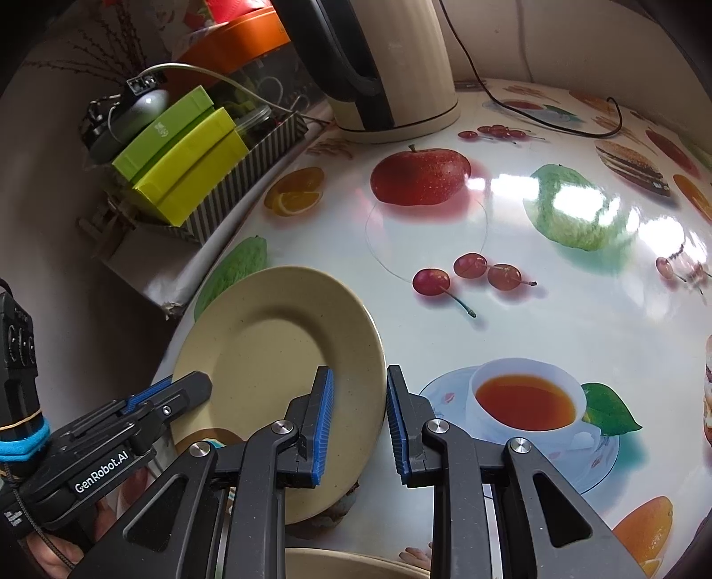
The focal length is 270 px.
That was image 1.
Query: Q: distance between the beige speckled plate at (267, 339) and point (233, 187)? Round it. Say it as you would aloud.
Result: Twenty-two centimetres.
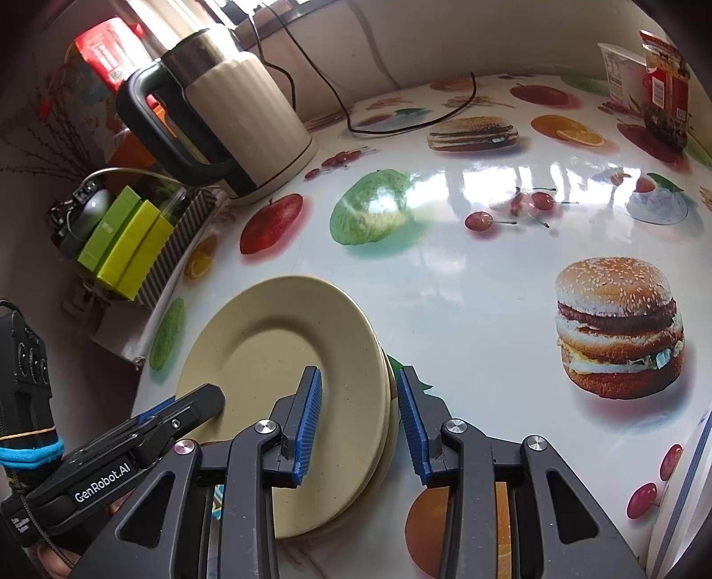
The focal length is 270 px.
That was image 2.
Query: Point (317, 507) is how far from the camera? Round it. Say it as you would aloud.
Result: Nine centimetres.
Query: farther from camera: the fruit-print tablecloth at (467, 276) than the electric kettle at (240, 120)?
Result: Nope.
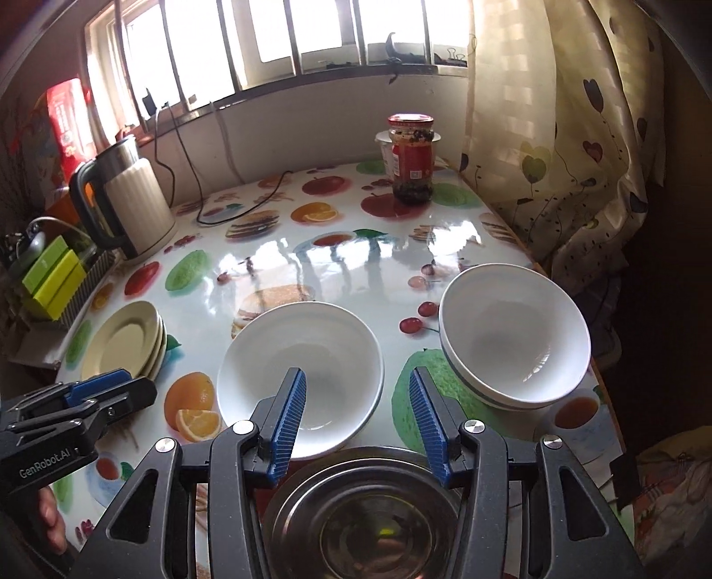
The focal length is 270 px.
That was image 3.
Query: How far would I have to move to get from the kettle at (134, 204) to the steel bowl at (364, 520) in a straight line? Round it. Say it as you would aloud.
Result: Fifty-six centimetres.
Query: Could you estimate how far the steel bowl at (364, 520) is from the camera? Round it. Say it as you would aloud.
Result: Fourteen centimetres.
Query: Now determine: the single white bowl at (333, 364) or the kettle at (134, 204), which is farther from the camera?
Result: The kettle.
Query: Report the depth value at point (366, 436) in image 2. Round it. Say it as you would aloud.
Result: Ten centimetres.
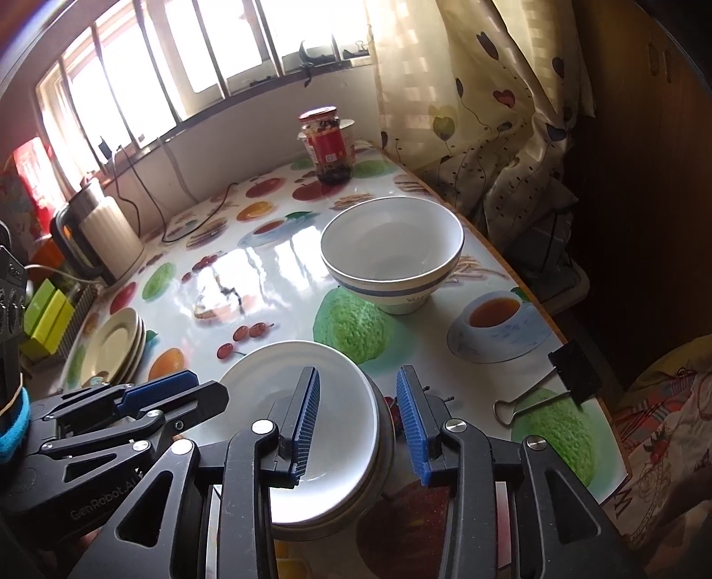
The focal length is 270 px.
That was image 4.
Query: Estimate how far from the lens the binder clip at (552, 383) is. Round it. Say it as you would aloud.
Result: Sixteen centimetres.
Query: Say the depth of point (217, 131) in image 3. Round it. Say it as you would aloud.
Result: Forty-eight centimetres.
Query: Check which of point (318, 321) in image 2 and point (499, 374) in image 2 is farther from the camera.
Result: Point (318, 321) in image 2.
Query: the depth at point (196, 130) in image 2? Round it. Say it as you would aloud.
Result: Twenty-two centimetres.
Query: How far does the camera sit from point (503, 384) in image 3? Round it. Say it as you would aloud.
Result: Seventeen centimetres.
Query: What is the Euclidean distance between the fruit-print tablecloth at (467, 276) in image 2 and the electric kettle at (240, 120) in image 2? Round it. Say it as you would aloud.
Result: Twenty-eight centimetres.
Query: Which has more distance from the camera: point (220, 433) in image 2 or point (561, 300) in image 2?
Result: Point (220, 433) in image 2.
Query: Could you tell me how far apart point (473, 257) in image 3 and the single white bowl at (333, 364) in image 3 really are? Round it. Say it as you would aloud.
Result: Twenty-two centimetres.
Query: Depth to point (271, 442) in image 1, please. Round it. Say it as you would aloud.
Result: Seven centimetres.
